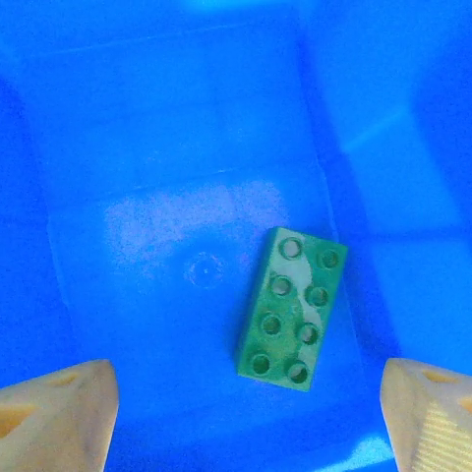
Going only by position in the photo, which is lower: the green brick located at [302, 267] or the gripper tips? the gripper tips
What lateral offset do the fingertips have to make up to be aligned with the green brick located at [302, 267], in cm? right by 2.2 centimeters
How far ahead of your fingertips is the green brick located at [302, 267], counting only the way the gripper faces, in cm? 6.8 centimeters
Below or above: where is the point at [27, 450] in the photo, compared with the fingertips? below
